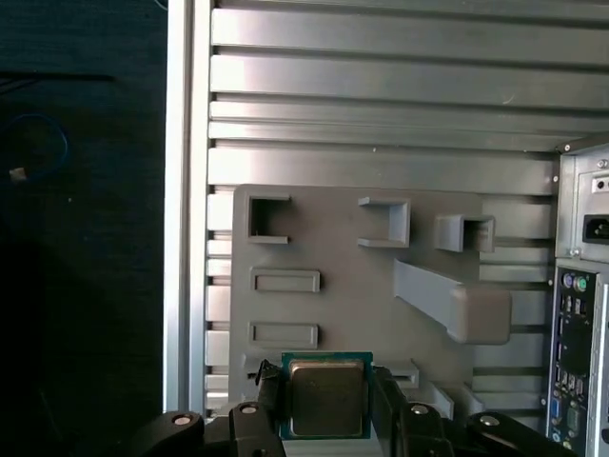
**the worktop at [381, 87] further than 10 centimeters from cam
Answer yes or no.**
Yes.

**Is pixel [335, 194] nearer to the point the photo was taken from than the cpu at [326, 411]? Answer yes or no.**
No.

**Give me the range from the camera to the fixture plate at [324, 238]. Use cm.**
It's 33 centimeters away.

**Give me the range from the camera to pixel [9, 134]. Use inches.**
About 45 inches.

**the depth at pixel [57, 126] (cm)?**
114 centimeters, roughly.

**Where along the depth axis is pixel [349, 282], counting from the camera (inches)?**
The depth is 13 inches.

